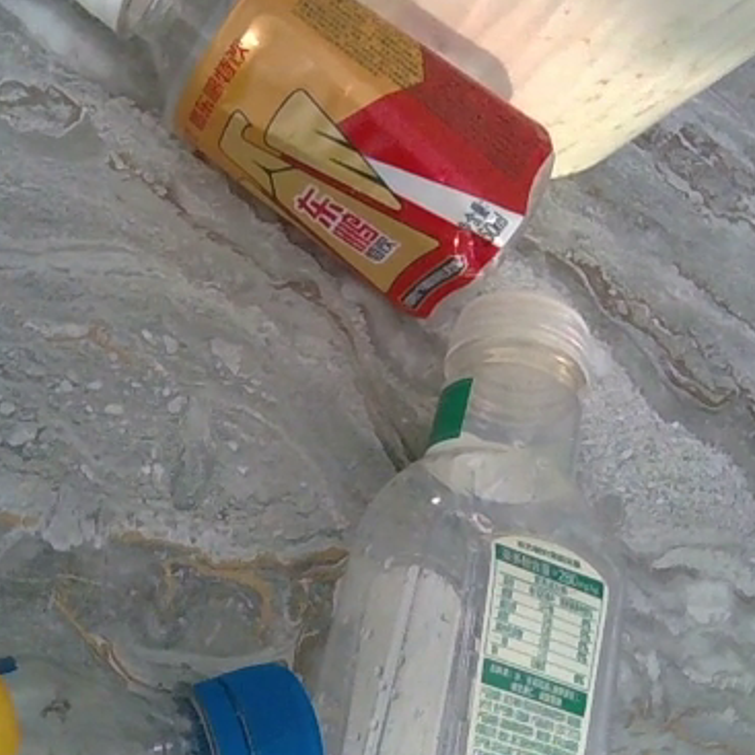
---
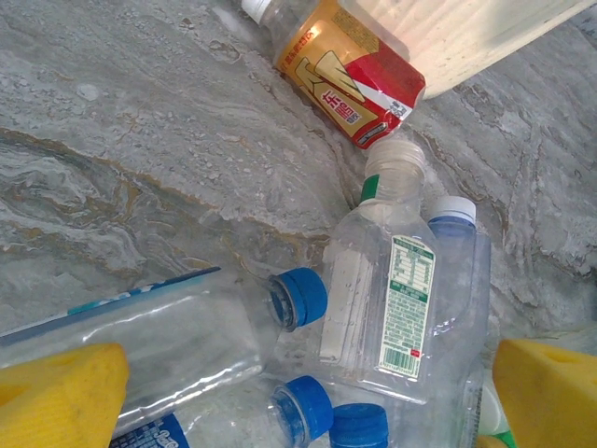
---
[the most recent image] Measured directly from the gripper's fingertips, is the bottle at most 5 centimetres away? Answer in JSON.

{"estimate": false}

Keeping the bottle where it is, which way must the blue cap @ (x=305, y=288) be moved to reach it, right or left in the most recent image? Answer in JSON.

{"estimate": "left"}

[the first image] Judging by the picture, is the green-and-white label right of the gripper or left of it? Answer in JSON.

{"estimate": "right"}

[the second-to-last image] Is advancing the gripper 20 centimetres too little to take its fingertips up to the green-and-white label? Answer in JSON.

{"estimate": false}

